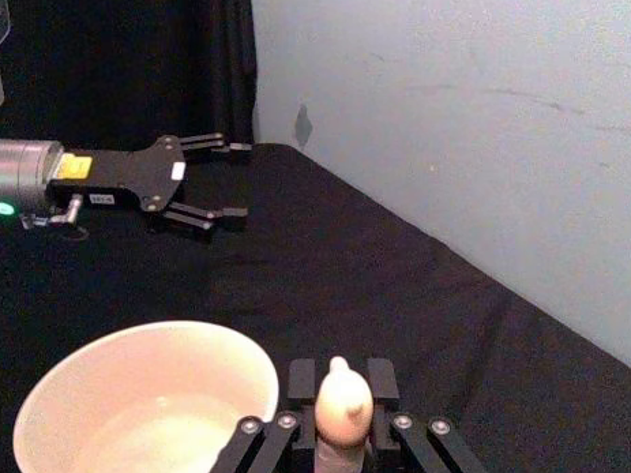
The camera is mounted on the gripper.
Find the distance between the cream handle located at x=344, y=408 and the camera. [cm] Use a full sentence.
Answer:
Seen from the camera, the cream handle located at x=344, y=408 lies at a depth of 14.3 centimeters.
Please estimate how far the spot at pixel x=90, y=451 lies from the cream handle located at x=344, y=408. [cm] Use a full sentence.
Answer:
The estimated distance from the cream handle located at x=344, y=408 to the spot at pixel x=90, y=451 is 22.2 centimeters.
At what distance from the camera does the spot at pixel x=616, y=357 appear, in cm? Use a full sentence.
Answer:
From where the picture was taken, the spot at pixel x=616, y=357 is about 42.4 centimeters away.
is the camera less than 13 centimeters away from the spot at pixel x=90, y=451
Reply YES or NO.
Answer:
NO
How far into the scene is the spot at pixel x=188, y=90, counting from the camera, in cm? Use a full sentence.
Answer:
Looking through the camera, the spot at pixel x=188, y=90 is about 99.3 centimeters away.
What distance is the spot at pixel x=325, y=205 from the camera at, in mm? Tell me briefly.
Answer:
The spot at pixel x=325, y=205 sits 689 millimeters from the camera.
